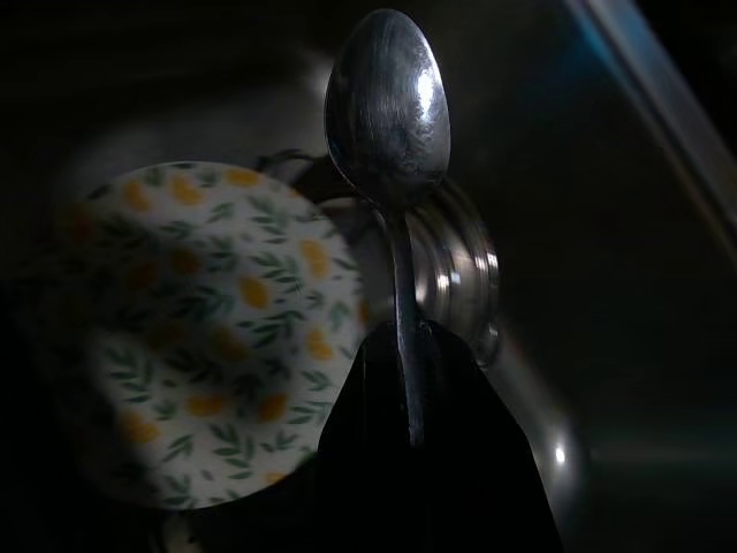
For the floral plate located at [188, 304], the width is 0.170 m.
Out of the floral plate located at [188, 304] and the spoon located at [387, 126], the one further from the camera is the floral plate.
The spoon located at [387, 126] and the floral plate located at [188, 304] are 0.178 m apart.
